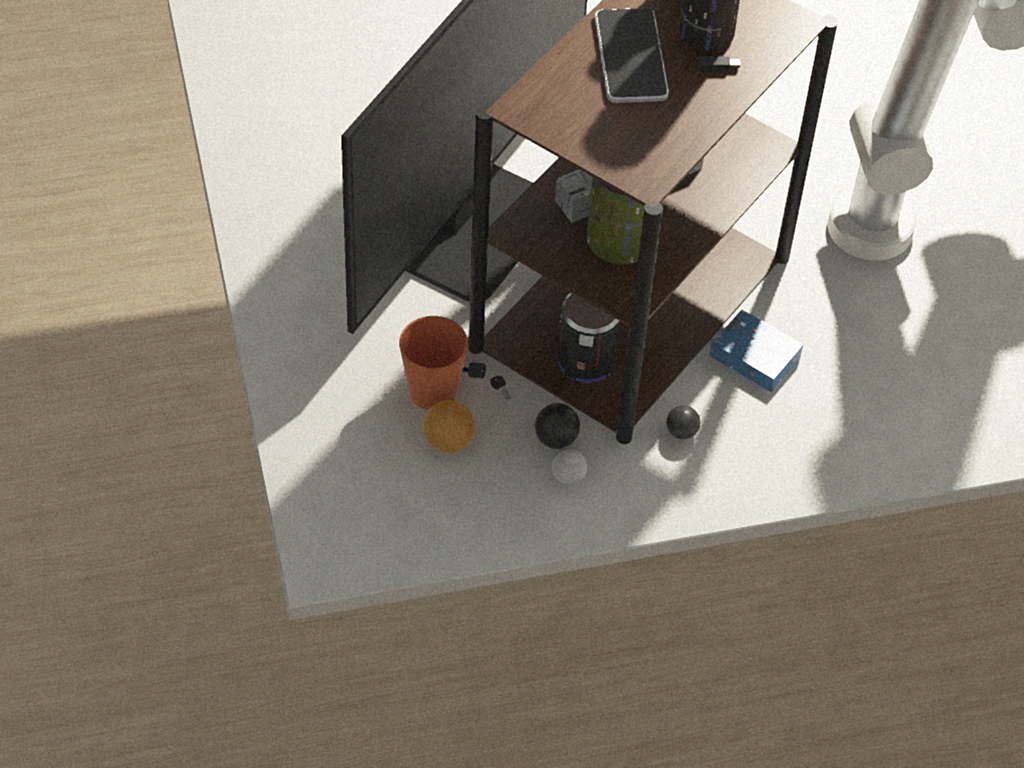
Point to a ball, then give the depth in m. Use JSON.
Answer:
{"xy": [569, 467], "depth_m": 2.802}

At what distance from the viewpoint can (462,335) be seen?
9.334ft

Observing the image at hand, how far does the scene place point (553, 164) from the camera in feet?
9.36

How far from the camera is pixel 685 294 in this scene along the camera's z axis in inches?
118.64

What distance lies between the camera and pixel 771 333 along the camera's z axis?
2.95 metres

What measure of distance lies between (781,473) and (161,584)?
125.5 cm

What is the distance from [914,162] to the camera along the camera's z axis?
9.604ft

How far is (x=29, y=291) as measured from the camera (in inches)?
159.76

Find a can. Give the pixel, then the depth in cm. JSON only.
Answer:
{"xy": [586, 341], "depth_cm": 284.8}

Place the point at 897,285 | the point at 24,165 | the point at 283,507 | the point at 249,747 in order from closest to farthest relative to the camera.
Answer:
the point at 283,507, the point at 897,285, the point at 249,747, the point at 24,165

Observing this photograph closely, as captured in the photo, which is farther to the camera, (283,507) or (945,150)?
(945,150)

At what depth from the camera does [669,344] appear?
9.721 feet

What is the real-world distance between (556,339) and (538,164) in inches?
12.08

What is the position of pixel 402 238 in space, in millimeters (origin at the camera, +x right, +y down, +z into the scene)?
(-136, -180, 2859)

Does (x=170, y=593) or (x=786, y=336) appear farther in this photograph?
(x=170, y=593)

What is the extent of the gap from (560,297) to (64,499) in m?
1.17

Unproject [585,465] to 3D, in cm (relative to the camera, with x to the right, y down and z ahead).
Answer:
(9.0, 9.9, 281.4)

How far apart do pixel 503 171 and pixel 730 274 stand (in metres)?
0.34

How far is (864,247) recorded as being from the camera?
3.04m
